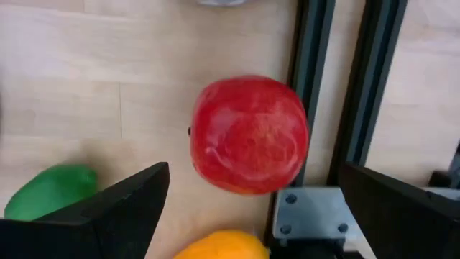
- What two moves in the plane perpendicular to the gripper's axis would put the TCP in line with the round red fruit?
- left by 0.1 cm, up by 1.1 cm
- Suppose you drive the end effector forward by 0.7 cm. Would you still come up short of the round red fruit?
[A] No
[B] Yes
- B
